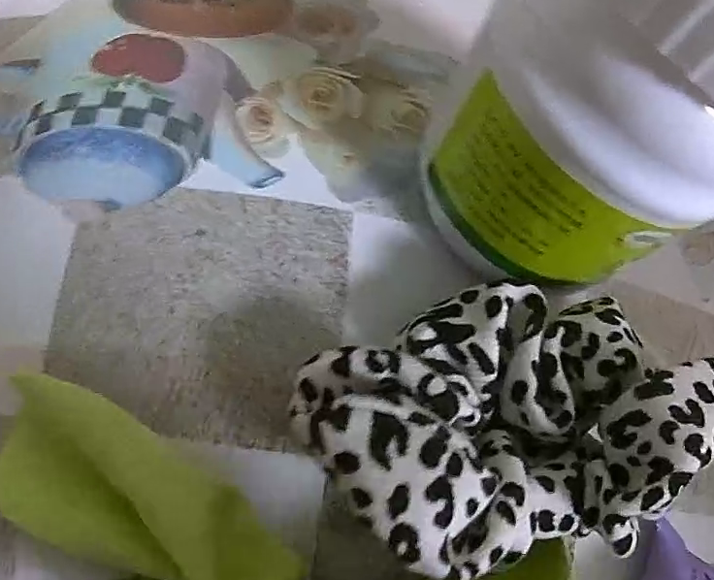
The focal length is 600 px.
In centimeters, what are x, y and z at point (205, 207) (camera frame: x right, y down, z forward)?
(-3.5, -2.1, 14.0)

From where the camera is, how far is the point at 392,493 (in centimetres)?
8.9

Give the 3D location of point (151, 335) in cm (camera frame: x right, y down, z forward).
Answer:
(-4.5, 0.9, 12.7)

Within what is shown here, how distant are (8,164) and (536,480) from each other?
14.5cm

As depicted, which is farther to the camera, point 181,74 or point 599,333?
point 181,74

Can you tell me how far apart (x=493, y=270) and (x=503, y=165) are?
3.3 centimetres

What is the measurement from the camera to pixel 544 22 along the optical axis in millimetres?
88

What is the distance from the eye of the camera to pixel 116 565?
0.11 meters

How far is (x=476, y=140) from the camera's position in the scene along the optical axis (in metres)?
0.11

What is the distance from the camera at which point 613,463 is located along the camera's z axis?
4.03 inches

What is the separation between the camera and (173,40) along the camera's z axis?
157mm

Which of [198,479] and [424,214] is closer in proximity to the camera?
[198,479]

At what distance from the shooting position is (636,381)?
0.11 metres

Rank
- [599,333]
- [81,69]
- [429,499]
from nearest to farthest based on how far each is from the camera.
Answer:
[429,499] < [599,333] < [81,69]

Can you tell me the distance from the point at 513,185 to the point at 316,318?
0.05 m

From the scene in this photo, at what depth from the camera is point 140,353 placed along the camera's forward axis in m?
0.12

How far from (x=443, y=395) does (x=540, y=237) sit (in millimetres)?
39

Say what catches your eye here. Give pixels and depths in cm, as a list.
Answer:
- leopard-print scrunchie (507, 426): 11.7 cm
- lime-green cloth (137, 504): 10.1 cm
- white-capped pill bottle (612, 108): 8.4 cm
- checked tablecloth (195, 281): 13.3 cm
